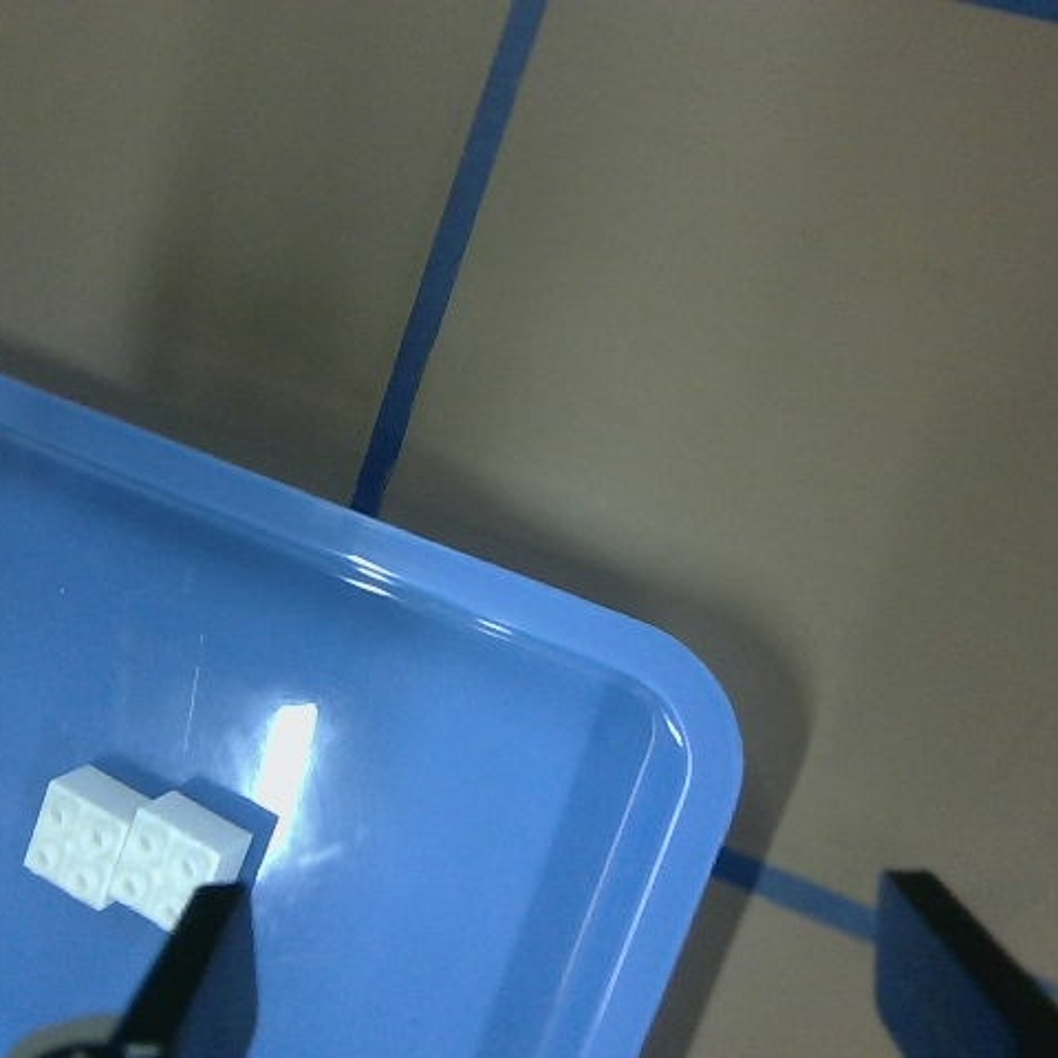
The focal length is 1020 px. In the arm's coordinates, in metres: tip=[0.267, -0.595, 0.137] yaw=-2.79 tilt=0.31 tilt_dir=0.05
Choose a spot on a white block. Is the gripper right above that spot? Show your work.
White block: at (89, 810)
Where the gripper would land: (658, 743)
Gap right in the picture ≈ -0.179 m
Gap up in the picture ≈ -0.028 m
Picture right, in the arm's axes = (cos(yaw), sin(yaw)) = (cos(-2.79), sin(-2.79)) = (-0.939, -0.344)
Picture up, in the arm's axes = (-sin(yaw), cos(yaw)) = (0.344, -0.939)
Move = gap right × picture right + gap up × picture up = -0.179 × (-0.939, -0.344) + (-0.028) × (0.344, -0.939) = (0.158, 0.088) m
Target = tip + move = (0.267, -0.595) + (0.158, 0.088) = (0.425, -0.507) m
Length of the move = √(0.158² + 0.088²) = 0.181 m
Lined up (within 0.02 m)? 0.181 ≥ 0.02, so no
